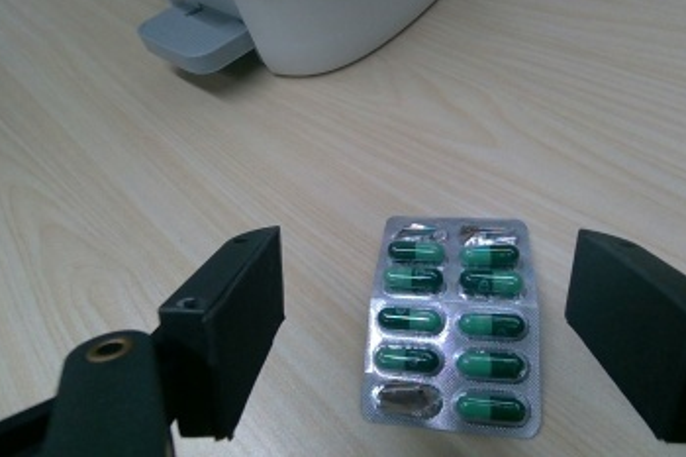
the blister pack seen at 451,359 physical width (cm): 5.4
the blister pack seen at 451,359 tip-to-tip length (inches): 3.0
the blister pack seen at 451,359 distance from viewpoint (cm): 13.4
